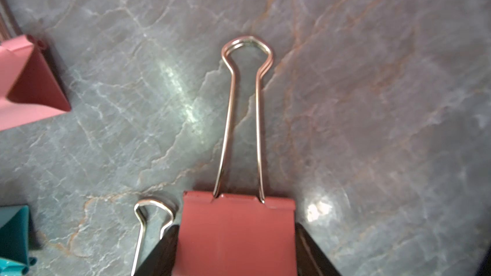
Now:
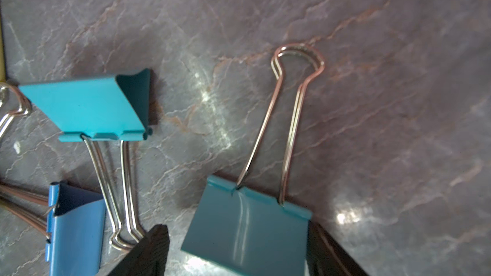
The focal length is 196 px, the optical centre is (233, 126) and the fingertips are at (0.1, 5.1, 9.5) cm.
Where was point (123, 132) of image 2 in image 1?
[6, 267]
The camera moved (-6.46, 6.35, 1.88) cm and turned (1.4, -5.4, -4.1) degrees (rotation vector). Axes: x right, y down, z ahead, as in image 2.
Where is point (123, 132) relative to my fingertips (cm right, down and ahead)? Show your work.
Match in image 1: (6, 267)
Lens distortion: small, but non-square pixels can throw off triangulation
Depth by eye: about 9.8 cm
Right of the camera = (x - centre x) * depth / focal length = (123 - 233) * 9.8 / 196 = -5.5 cm
Down from the camera = (y - centre y) * depth / focal length = (132 - 126) * 9.8 / 196 = 0.3 cm
Offset = (right, down, depth) - fingertips = (-5.5, 0.3, 9.8) - (0.1, 5.1, 9.5) = (-5.6, -4.8, 0.3) cm
Between the fingers? no
